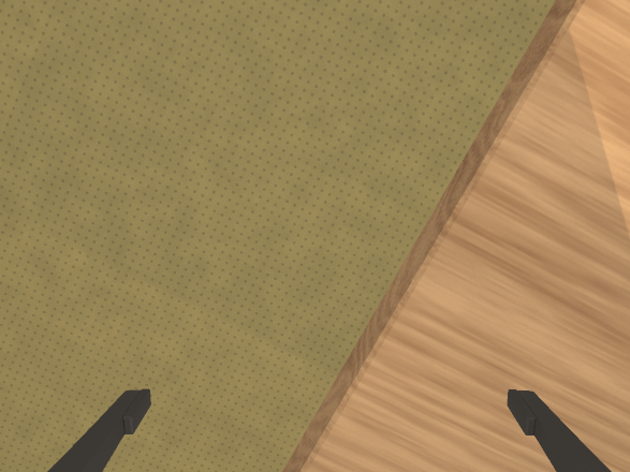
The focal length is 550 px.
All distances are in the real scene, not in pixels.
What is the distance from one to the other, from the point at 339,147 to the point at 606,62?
930 millimetres

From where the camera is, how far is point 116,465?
1.270 meters

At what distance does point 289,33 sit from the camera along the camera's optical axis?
1.070 m

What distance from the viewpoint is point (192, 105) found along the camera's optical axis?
1.101 meters

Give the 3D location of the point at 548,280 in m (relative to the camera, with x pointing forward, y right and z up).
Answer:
(0.210, 0.090, -0.017)

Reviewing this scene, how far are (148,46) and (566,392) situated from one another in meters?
1.054

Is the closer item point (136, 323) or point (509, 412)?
point (509, 412)

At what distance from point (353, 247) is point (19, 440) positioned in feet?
2.914

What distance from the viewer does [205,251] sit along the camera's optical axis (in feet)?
3.813

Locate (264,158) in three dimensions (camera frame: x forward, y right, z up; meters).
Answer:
(1.120, -0.103, 0.159)

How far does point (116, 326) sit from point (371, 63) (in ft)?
2.549

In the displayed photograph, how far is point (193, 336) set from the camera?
47.32 inches

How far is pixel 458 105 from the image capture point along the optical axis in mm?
1094

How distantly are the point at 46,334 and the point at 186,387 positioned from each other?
326 mm

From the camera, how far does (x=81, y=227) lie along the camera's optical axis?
1.155 meters

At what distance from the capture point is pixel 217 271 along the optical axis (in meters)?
1.171

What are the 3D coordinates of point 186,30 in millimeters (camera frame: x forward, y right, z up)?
(1072, -251, 401)

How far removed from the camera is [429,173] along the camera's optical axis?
112.2 centimetres

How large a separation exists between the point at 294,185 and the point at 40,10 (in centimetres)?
59.5

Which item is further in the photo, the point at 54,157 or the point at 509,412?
the point at 54,157
